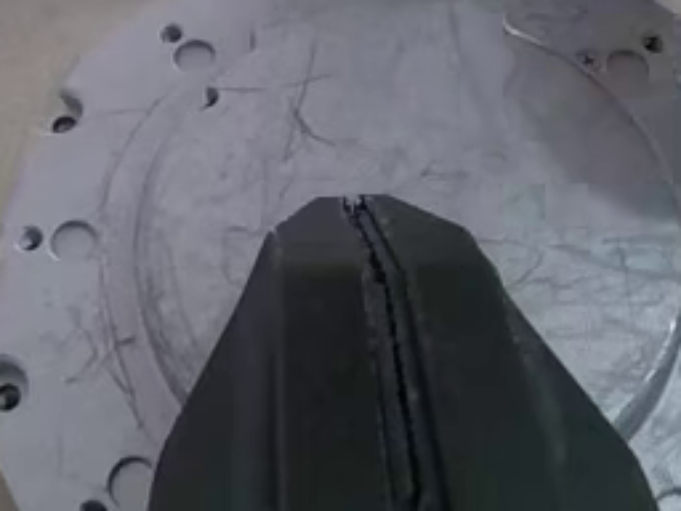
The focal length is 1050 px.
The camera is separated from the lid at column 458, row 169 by 0.117 meters.
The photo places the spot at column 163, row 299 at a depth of 0.110 meters.
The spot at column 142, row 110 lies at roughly 0.120 meters from the camera.
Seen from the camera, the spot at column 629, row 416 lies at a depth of 0.108 meters.
